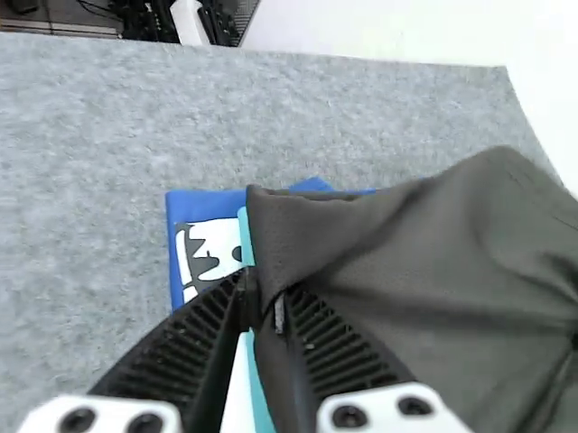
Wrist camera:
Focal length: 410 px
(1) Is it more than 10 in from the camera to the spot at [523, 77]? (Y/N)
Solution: Y
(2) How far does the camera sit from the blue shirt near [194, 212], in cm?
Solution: 26.9 cm
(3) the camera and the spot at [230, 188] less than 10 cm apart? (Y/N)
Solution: N
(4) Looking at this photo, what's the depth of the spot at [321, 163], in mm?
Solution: 346 mm
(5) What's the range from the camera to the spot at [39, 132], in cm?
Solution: 28.1 cm
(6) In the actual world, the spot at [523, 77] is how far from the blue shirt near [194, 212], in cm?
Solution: 42.7 cm
